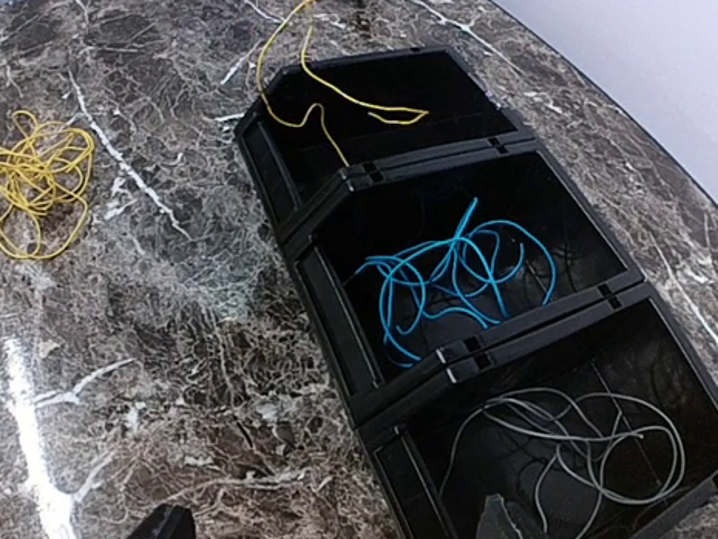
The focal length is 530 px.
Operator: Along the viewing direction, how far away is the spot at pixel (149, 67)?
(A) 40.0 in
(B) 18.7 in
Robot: (B)
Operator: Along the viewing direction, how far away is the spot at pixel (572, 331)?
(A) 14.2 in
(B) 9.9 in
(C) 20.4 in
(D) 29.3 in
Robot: (B)
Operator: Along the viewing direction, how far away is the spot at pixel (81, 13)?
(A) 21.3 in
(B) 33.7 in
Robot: (A)
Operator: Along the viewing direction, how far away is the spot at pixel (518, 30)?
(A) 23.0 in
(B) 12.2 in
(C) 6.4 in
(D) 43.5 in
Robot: (A)
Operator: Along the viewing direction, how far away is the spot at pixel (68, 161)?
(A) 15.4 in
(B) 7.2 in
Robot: (A)
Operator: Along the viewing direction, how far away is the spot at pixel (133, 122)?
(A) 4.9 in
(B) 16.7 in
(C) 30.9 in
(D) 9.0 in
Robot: (B)
